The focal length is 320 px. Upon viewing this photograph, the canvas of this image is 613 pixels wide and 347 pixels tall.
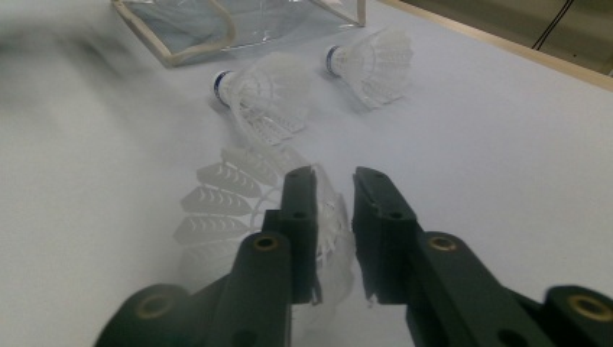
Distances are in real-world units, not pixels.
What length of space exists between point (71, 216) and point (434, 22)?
1.481 feet

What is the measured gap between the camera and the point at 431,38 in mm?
381

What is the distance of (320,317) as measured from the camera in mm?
131

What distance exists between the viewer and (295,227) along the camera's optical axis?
3.02 inches

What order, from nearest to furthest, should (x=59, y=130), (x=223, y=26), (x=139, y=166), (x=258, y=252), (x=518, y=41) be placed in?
(x=258, y=252) < (x=139, y=166) < (x=59, y=130) < (x=223, y=26) < (x=518, y=41)

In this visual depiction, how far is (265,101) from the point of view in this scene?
243mm

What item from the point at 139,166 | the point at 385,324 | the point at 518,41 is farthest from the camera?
the point at 518,41

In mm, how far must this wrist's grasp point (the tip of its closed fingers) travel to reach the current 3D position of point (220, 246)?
80

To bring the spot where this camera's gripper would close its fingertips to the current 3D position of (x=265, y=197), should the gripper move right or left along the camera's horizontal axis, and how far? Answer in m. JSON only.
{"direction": "left", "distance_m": 0.032}

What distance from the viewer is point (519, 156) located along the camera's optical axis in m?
0.228

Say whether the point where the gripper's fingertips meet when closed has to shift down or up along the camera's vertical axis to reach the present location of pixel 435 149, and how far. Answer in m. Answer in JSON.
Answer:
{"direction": "up", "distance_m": 0.024}

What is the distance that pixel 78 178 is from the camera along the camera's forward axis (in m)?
0.190

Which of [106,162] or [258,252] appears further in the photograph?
[106,162]

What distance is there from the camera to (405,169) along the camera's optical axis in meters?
0.211

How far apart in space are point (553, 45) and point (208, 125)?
1514 millimetres

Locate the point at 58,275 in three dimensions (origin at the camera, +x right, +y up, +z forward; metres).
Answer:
(-0.117, -0.048, 0.147)

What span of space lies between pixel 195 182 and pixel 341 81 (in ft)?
0.550

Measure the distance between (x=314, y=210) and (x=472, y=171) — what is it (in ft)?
0.567

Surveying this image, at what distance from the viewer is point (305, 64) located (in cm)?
31.2

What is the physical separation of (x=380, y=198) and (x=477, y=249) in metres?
0.118

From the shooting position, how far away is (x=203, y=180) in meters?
0.193

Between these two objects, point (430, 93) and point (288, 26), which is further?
point (288, 26)

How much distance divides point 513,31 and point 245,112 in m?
1.506

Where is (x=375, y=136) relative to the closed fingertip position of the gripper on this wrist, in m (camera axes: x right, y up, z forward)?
(0.043, 0.034, 0.123)

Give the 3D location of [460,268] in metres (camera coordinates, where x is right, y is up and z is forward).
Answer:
(0.031, -0.019, 0.062)

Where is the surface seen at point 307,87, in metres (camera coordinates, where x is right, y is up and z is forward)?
(0.001, 0.062, 0.230)

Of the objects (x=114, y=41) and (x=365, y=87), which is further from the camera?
(x=114, y=41)
